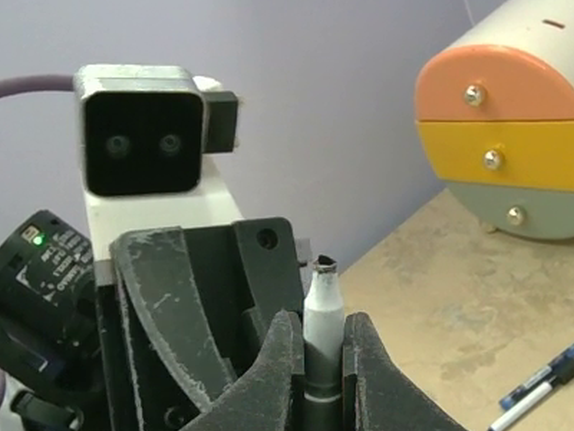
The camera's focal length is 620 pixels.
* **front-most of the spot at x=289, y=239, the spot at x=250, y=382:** The spot at x=250, y=382
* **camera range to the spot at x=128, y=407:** 20 centimetres
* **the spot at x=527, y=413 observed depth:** 53 centimetres
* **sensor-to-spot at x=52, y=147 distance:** 71 centimetres
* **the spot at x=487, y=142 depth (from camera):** 65 centimetres
